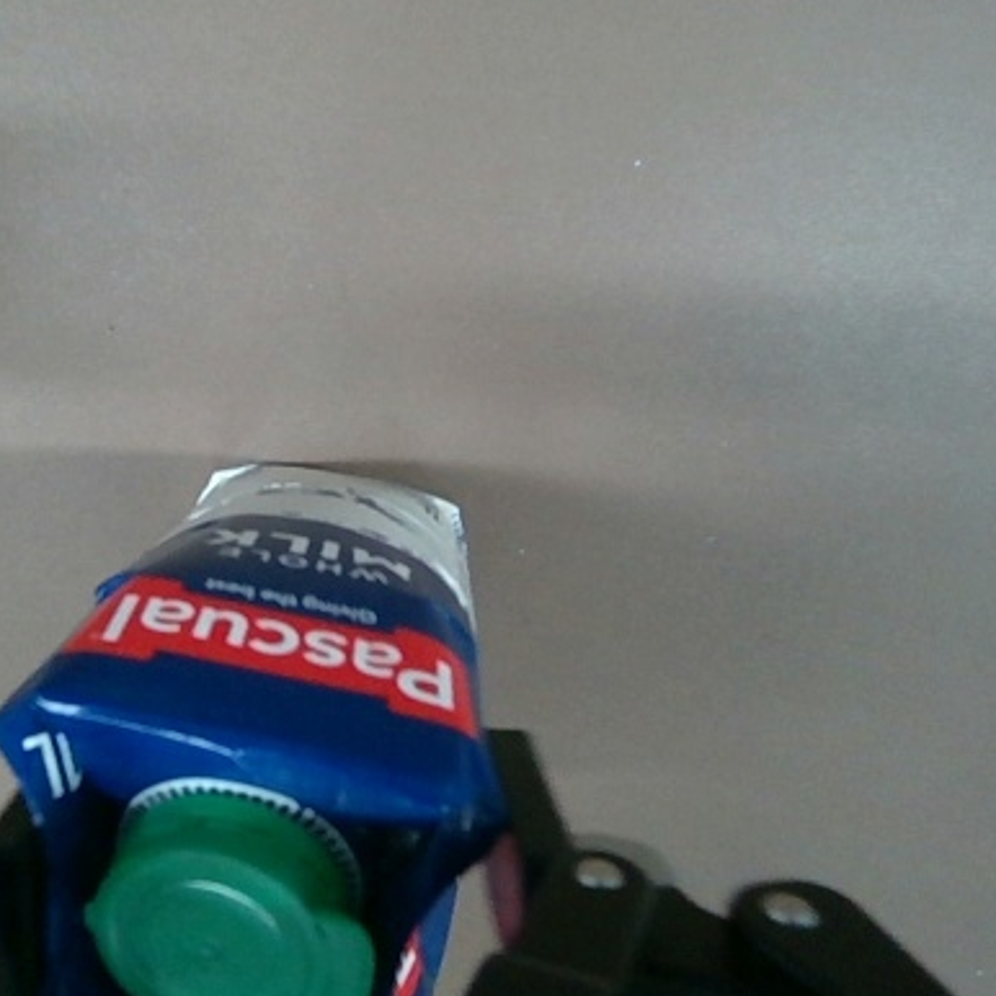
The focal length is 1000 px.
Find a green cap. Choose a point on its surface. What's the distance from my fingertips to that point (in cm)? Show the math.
Where the fingertips would meet: at (291, 814), depth ~ 16.4 cm
Green cap: at (223, 927), depth ~ 11.7 cm
Forward = object depth - fingertip depth = 11.7 - 16.4 = -4.7 cm
Right of the fingertips ~ -0.5 cm
Down from the fingertips ~ -0.5 cm
Straight-line distance = sqrt(forward**2 + right**2 + down**2) = sqrt((-4.7)**2 + (-0.5)**2 + (-0.5)**2) = 4.8 cm
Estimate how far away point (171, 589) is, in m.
0.15
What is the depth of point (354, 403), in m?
0.30
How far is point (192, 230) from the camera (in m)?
0.29
